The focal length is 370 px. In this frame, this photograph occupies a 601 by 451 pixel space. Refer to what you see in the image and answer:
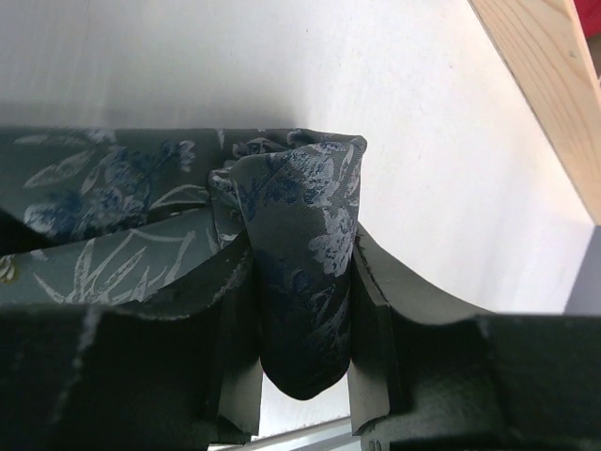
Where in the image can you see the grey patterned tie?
[113,188]

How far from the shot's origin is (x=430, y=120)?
0.265m

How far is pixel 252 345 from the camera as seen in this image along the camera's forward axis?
0.313ft

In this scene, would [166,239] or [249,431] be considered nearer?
[249,431]

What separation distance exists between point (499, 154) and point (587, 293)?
382 millimetres

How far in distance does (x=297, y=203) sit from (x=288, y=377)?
4.9 cm

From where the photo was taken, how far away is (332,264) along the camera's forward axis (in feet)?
0.319

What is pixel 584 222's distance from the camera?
1.683ft

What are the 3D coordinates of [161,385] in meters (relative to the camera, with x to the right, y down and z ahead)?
(-0.018, 0.020, 0.046)

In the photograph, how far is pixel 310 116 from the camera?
20.1 centimetres

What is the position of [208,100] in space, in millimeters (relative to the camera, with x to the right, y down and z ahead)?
(-42, -58, 166)

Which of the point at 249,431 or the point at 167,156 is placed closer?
the point at 249,431

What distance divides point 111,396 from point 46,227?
0.114 meters

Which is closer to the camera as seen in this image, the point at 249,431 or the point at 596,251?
the point at 249,431

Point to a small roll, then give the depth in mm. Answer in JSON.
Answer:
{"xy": [300, 216], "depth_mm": 93}

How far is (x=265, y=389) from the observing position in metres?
0.206

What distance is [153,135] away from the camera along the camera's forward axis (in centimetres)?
14.3

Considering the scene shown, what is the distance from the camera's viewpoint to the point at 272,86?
184 mm

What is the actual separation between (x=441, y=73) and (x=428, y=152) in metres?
0.059
